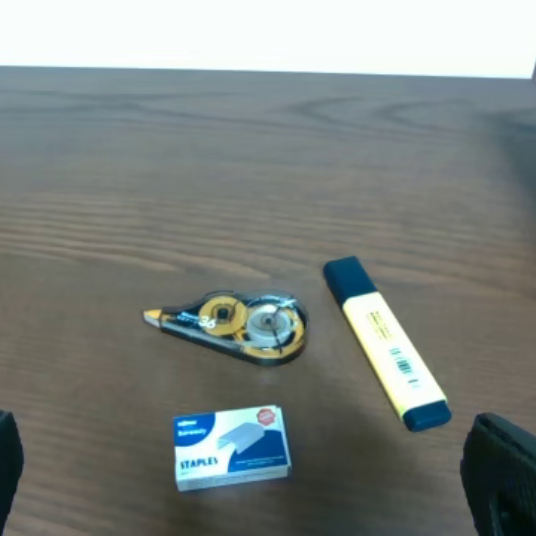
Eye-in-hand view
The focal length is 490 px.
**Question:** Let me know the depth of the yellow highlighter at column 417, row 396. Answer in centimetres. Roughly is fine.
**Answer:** Roughly 24 cm from the viewpoint.

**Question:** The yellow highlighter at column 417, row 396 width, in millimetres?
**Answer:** The yellow highlighter at column 417, row 396: about 24 mm.

